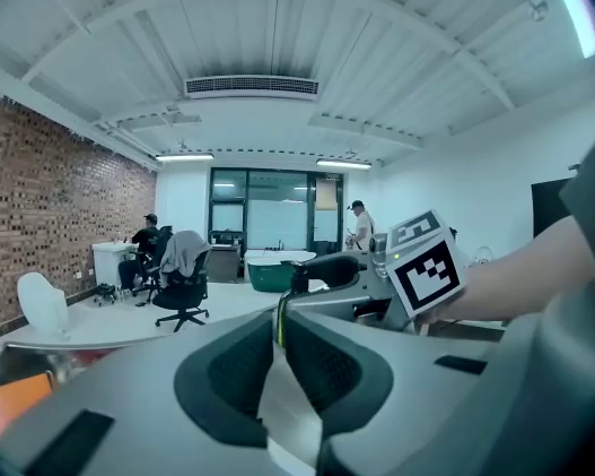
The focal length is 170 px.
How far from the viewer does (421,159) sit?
132.82 inches

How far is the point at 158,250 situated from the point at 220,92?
2.766m

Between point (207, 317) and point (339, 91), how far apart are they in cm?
427.5

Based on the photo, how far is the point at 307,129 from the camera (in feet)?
11.013

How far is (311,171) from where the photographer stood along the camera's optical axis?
5.205m

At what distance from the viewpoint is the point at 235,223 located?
5083 millimetres

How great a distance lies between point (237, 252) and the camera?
161.42 inches

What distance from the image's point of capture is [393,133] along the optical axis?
10.378ft

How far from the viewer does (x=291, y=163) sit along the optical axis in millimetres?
5009

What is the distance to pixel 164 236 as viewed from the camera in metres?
2.620

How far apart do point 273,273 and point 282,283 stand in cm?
30.3

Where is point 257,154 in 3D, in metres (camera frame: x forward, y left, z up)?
(4.630, 1.157, 2.493)

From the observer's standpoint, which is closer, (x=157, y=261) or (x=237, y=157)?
(x=157, y=261)

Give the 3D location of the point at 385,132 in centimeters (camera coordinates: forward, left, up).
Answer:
(312.7, -195.6, 224.1)

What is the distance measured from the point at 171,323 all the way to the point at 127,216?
120.74 inches

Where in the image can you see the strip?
[288,403]

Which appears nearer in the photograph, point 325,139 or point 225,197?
point 325,139

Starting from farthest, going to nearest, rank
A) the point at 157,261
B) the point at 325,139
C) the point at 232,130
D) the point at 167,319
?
the point at 325,139, the point at 232,130, the point at 157,261, the point at 167,319
